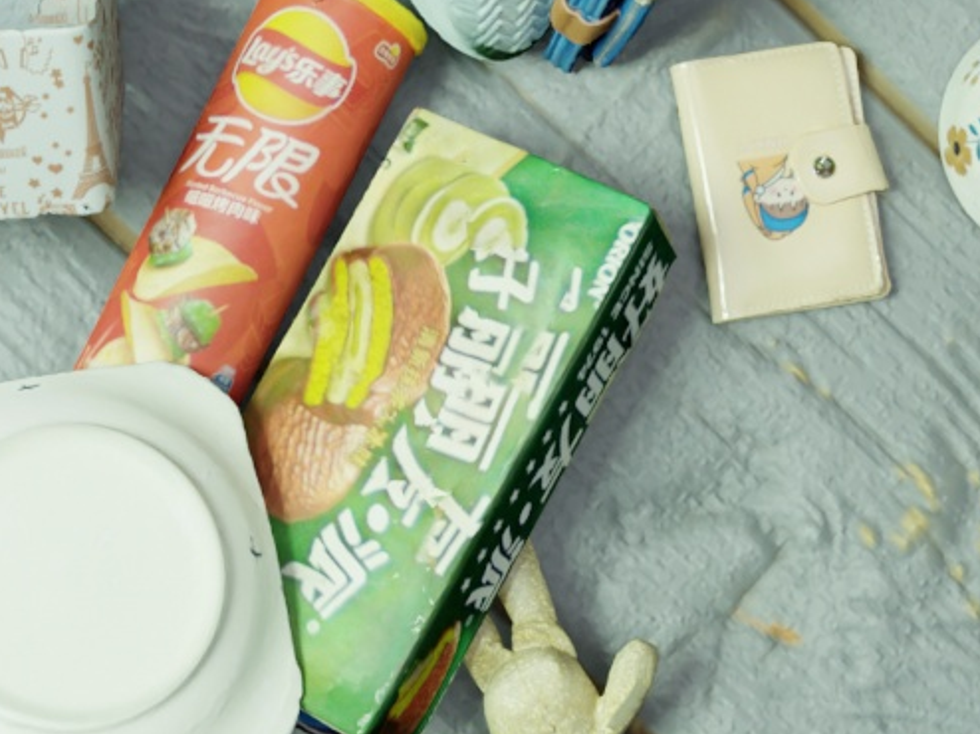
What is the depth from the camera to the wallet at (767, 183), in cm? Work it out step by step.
Edges: (765, 50), (809, 310)
True size across the view ~ 11.5 cm
Apparent size = sqrt((809 - 765)**2 + (310 - 50)**2) = 264 px
Focal length ~ 1820 px
Depth = focal length * true size / apparent size = 1820 * 11.5 / 264 = 79.3 cm
